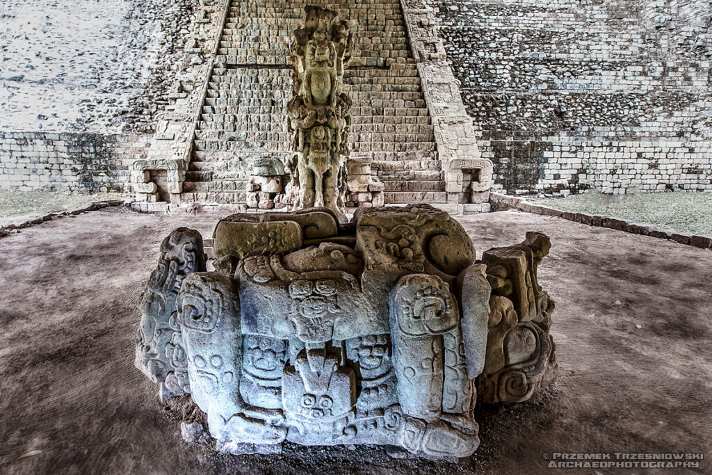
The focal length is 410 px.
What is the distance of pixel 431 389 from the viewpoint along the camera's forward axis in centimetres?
182

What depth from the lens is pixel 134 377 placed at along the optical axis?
101 inches

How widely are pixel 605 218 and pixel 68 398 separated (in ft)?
22.8

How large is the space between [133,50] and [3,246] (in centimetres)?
1006

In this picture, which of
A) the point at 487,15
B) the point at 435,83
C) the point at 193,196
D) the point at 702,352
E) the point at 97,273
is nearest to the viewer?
the point at 702,352

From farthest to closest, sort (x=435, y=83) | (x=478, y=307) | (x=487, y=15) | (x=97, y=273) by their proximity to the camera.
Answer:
(x=487, y=15), (x=435, y=83), (x=97, y=273), (x=478, y=307)

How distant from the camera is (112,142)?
1033cm

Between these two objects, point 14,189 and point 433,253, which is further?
point 14,189

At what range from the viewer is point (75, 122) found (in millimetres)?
11062

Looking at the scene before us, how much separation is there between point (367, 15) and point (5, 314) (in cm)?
1201

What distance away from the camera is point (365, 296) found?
185 cm

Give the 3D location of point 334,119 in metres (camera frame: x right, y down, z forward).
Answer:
(-0.29, -1.62, 5.66)

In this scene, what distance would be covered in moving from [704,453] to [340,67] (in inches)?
217

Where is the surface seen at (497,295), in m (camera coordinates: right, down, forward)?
(0.70, 0.29, 2.03)

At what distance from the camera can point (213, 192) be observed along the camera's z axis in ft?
27.6

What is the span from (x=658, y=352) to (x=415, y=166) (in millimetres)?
6492

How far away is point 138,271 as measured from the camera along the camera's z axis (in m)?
4.45

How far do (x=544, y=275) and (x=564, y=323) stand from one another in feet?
3.69

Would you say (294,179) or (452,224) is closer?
(452,224)

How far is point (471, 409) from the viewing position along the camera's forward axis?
190 cm

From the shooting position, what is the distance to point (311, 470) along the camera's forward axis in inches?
70.8

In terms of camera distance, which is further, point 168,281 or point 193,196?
point 193,196

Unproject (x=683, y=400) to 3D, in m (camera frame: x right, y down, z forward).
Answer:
(1.79, 0.89, 2.24)
